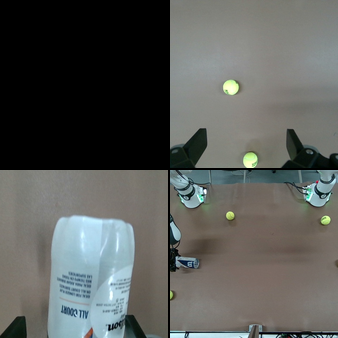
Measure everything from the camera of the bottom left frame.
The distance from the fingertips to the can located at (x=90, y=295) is 5.1 cm.
